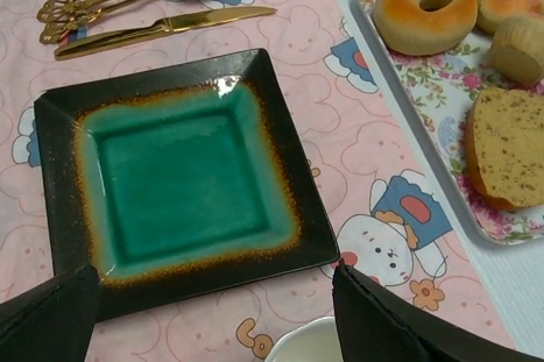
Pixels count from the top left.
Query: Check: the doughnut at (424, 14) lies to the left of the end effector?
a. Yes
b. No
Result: b
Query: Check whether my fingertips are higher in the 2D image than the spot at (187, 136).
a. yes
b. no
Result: b
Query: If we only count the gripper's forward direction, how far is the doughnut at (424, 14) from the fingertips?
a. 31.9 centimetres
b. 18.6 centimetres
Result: a
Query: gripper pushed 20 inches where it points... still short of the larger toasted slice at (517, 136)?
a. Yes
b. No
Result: b
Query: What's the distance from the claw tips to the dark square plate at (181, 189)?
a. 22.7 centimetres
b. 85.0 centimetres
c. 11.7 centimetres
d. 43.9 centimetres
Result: a
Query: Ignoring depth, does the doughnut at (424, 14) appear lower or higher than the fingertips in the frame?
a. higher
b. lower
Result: a
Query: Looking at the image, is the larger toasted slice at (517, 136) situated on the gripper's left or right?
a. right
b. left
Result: a
